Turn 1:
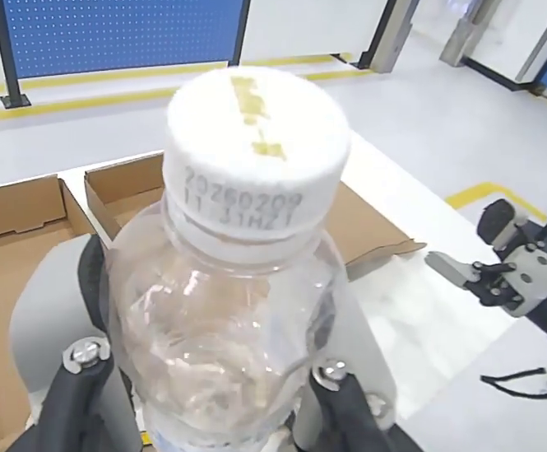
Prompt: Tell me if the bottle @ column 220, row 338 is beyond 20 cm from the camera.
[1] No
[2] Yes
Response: 1

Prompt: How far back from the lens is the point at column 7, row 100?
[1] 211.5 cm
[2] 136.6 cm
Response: 1

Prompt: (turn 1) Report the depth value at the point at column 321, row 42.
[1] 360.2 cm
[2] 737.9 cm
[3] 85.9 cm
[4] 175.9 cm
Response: 1

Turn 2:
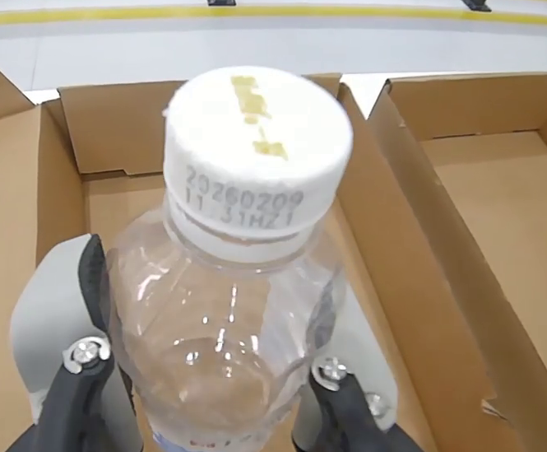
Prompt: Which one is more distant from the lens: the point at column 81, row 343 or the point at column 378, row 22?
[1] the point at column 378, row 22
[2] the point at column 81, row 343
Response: 1

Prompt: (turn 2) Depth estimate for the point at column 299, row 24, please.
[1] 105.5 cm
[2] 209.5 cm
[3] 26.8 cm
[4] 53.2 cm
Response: 2

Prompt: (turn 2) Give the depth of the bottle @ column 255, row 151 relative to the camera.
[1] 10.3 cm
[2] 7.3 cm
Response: 2

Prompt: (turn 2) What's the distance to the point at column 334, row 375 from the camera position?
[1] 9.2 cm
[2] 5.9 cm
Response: 1

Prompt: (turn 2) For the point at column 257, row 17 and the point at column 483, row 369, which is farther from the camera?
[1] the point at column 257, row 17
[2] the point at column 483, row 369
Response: 1

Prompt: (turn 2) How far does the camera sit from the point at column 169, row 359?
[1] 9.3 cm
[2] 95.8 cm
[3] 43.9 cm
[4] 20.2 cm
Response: 1

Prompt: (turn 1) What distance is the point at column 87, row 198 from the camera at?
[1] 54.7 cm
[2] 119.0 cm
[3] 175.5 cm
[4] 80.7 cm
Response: 1

